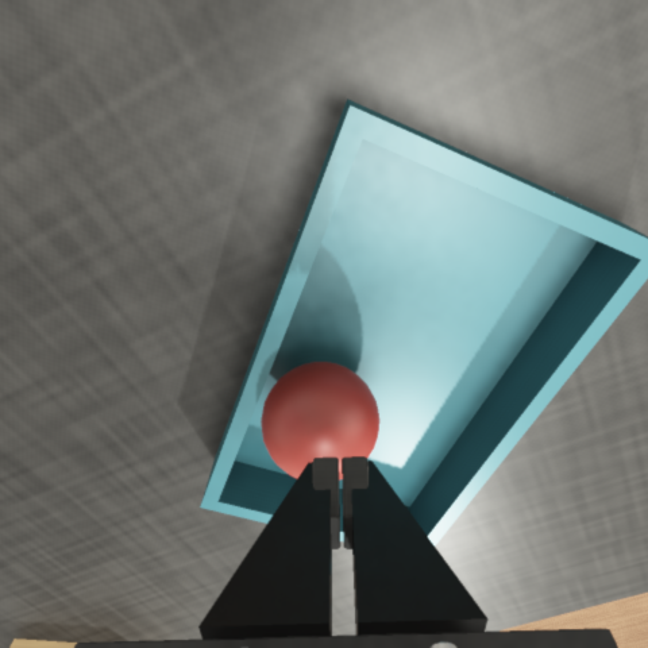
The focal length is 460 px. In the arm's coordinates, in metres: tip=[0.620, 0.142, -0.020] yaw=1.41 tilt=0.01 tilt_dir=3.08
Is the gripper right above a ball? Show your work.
Ball: at (319, 416)
Going straight down, the gripper lands at: (339, 418)
Offset right in the image ≈ -0.006 m
Offset up in the image ≈ 0.001 m
Image right, in the arm's axes = (cos(yaw), sin(yaw)) = (cos(1.41), sin(1.41)) = (0.160, 0.987)
Image up, in the arm's axes = (-sin(yaw), cos(yaw)) = (-0.987, 0.160)
Move = offset right × image right + offset up × image up = -0.006 × (0.160, 0.987) + 0.001 × (-0.987, 0.160) = (-0.002, -0.006) m
New position = tip + move = (0.620, 0.142) + (-0.002, -0.006) = (0.618, 0.136) m
Length of the move = √((-0.002)² + (-0.006)²) = 0.006 m
Lined up (within 0.02 m)? 0.006 < 0.02, so yes
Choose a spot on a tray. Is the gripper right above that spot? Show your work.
Tray: at (429, 313)
Going straight down, the gripper lands at: (339, 418)
Offset right in the image ≈ 0.035 m
Offset up in the image ≈ 0.018 m
Image right, in the arm's axes = (cos(yaw), sin(yaw)) = (cos(1.41), sin(1.41)) = (0.160, 0.987)
Image up, in the arm's axes = (-sin(yaw), cos(yaw)) = (-0.987, 0.160)
Move = offset right × image right + offset up × image up = 0.035 × (0.160, 0.987) + 0.018 × (-0.987, 0.160) = (-0.012, 0.037) m
New position = tip + move = (0.620, 0.142) + (-0.012, 0.037) = (0.608, 0.179) m
Length of the move = √((-0.012)² + 0.037²) = 0.039 m
Lined up (within 0.02 m)? 0.039 ≥ 0.02, so no
